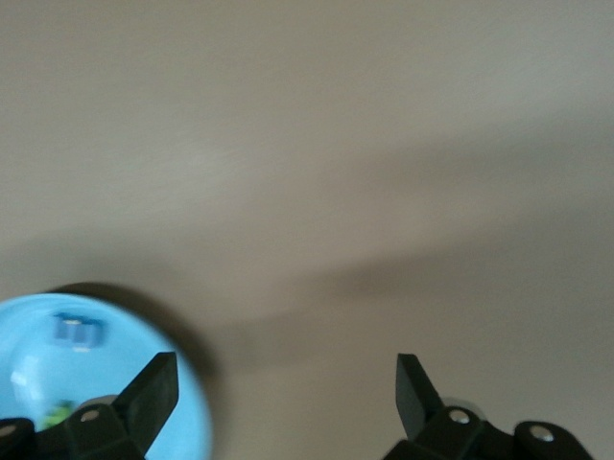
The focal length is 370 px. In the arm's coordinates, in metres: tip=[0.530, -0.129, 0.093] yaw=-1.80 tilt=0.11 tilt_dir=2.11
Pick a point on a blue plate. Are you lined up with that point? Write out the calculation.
Blue plate: at (71, 349)
Where the gripper would land: (306, 298)
Error right in the picture ≈ -0.183 m
Error up in the picture ≈ -0.042 m
Picture right, in the arm's axes = (cos(yaw), sin(yaw)) = (cos(-1.80), sin(-1.80)) = (-0.227, -0.974)
Picture up, in the arm's axes = (-sin(yaw), cos(yaw)) = (0.974, -0.227)
Move = error right × picture right + error up × picture up = -0.183 × (-0.227, -0.974) + (-0.042) × (0.974, -0.227) = (0.001, 0.188) m
Goal = tip + move = (0.530, -0.129) + (0.001, 0.188) = (0.531, 0.059) m
Length of the move = √(0.001² + 0.188²) = 0.188 m
Lined up (within 0.02 m)? 0.188 ≥ 0.02, so no
